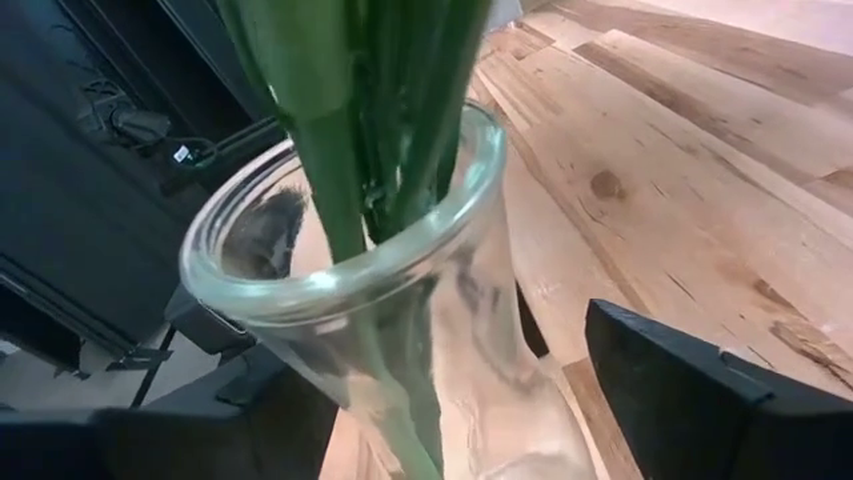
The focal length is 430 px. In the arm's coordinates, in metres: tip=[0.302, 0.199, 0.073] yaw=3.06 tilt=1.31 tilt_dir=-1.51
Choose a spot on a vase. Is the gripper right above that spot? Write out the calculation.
Vase: pixel (392, 326)
Where the gripper would land: (571, 449)
Gap right in the picture: about -0.002 m
Gap up in the picture: about -0.029 m, after correcting for the viewing angle (in raw pixels, the point is above the landing spot)
Picture right, in the arm's axes = (cos(yaw), sin(yaw)) = (cos(3.06), sin(3.06)) = (-0.997, 0.082)
Picture up, in the arm's axes = (-sin(yaw), cos(yaw)) = (-0.082, -0.997)
Move = gap right * picture right + gap up * picture up = -0.002 * (-0.997, 0.082) + (-0.029) * (-0.082, -0.997) = (0.004, 0.029) m
Goal = tip + move = (0.302, 0.199) + (0.004, 0.029) = (0.306, 0.228) m
Length of the move = sqrt(0.004^2 + 0.029^2) = 0.029 m
Lined up (within 0.02 m)? 0.029 >= 0.02, so no
